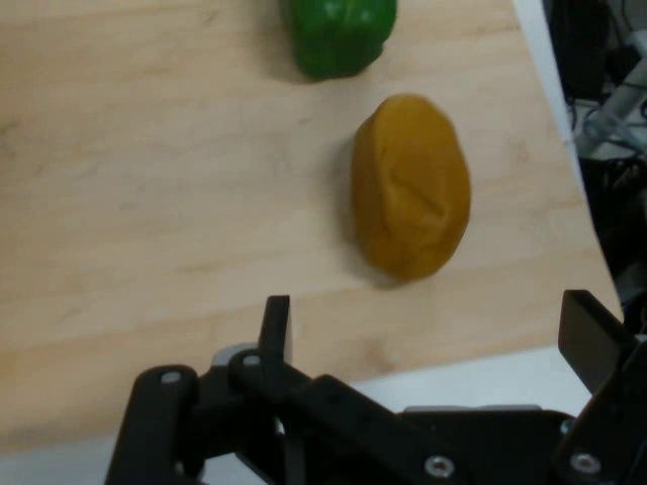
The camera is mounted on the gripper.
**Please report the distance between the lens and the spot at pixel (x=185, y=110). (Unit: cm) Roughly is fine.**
The camera is 33 cm from the spot at pixel (x=185, y=110).

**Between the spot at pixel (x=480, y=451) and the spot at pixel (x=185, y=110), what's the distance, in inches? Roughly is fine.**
I get 10 in.

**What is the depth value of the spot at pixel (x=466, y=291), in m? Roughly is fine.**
Approximately 0.31 m.

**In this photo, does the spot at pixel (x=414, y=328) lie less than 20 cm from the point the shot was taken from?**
no

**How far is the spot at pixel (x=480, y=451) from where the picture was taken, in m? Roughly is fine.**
Its depth is about 0.11 m.

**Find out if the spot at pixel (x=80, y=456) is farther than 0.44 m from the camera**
no

